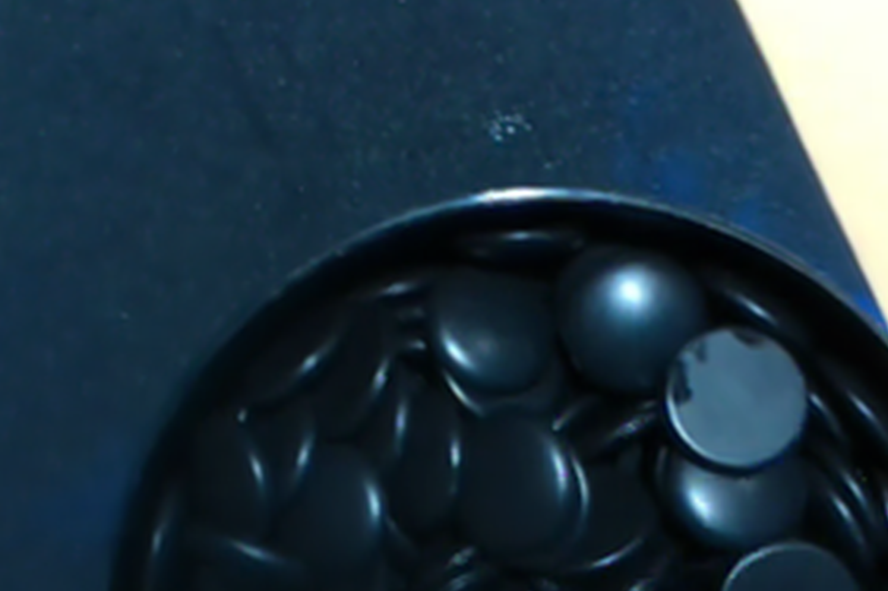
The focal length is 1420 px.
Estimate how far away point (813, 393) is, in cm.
20.8
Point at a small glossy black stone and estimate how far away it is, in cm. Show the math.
Location: (731, 387)
Edges: (665, 399), (804, 399)
Apparent size = 804 − 665 = 139 px
True size ≈ 2.0 cm
Distance = focal length × true size / apparent size = 1420 × 2.0 / 139 = 20.4 cm
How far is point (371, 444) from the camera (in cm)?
21.2
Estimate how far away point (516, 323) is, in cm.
21.3
